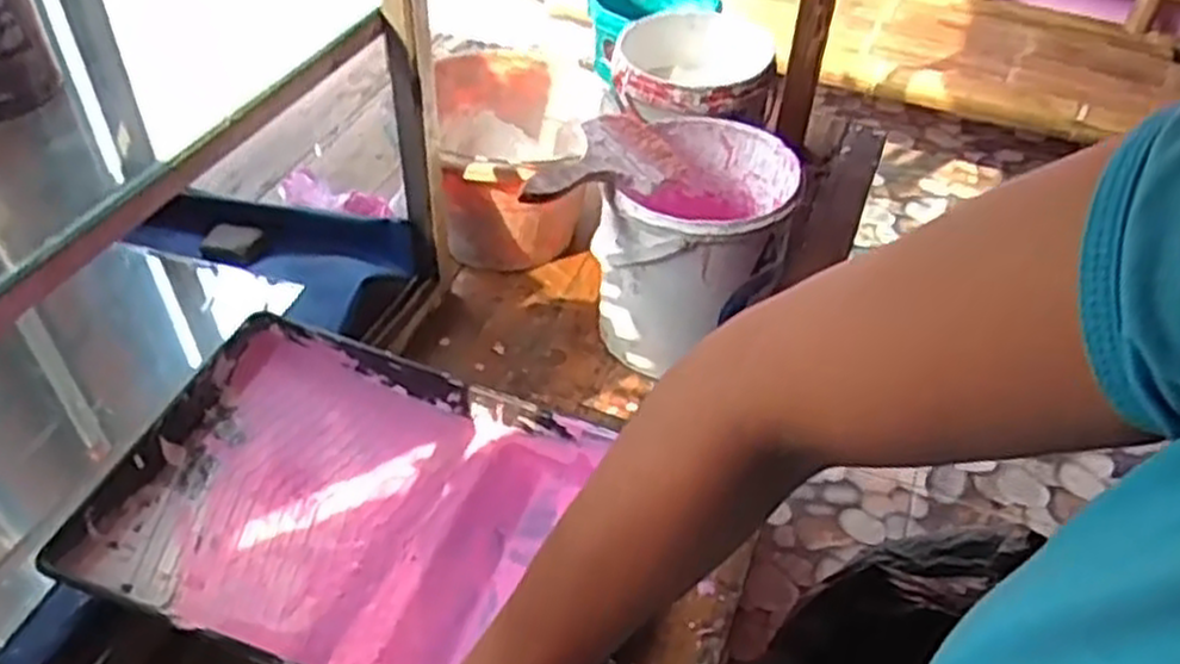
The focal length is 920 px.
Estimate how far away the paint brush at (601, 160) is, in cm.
79.7
